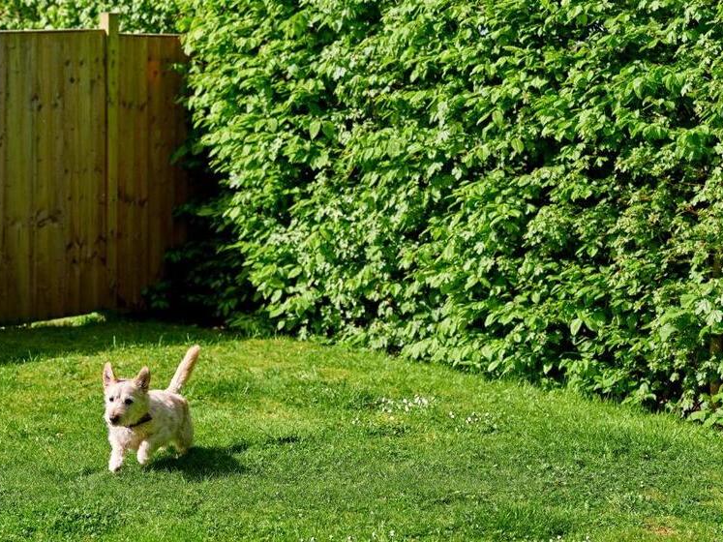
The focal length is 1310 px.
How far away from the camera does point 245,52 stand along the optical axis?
10.4m

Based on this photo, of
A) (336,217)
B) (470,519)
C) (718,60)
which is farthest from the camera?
(336,217)

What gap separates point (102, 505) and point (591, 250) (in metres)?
3.62

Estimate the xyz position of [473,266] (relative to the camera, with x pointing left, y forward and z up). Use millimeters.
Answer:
(-753, 8786, 29)

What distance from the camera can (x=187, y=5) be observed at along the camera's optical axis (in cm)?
1092

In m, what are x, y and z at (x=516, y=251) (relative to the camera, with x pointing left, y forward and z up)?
(-1.04, 8.79, 0.13)

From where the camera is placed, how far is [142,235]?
36.7 feet

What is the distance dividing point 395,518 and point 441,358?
3.21m

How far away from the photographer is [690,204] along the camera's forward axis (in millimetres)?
7875

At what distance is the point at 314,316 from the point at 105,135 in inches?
94.1

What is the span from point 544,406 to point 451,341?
117 cm

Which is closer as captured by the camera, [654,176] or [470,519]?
[470,519]

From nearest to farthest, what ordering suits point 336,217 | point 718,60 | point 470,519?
point 470,519 < point 718,60 < point 336,217

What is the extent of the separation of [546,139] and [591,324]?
126 cm

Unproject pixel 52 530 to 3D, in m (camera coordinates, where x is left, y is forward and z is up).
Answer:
(1.33, 5.65, -1.12)

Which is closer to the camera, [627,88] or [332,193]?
[627,88]

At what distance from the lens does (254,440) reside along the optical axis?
280 inches

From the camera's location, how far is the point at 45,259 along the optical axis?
1053cm

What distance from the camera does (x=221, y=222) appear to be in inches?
425

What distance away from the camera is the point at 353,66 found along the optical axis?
9469 millimetres

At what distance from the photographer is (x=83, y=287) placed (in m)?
10.9

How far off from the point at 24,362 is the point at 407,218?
2.83 metres
